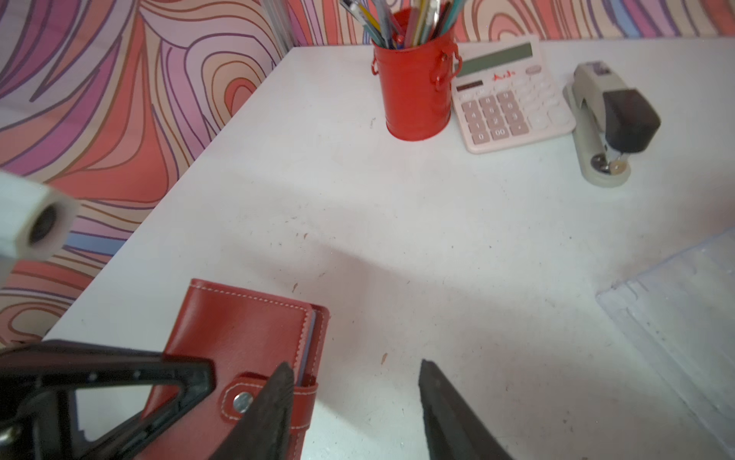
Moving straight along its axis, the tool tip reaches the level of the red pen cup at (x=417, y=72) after 26.6 cm.
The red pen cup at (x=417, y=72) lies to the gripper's right.
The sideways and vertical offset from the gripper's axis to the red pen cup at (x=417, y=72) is 7.6 cm right and 10.4 cm up.
